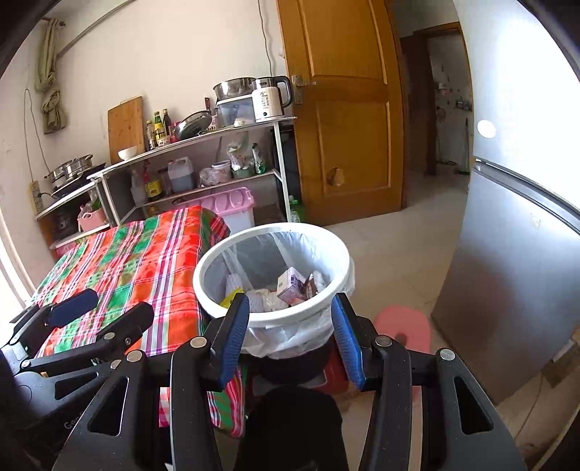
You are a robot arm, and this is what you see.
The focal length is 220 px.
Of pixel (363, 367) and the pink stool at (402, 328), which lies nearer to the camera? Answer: pixel (363, 367)
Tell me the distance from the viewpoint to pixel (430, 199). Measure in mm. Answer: about 1730 mm
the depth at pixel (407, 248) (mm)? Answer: about 1175 mm
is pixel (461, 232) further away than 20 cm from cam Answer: yes
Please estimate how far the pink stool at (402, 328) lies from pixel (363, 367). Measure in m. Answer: about 0.618 m
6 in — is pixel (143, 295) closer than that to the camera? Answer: no
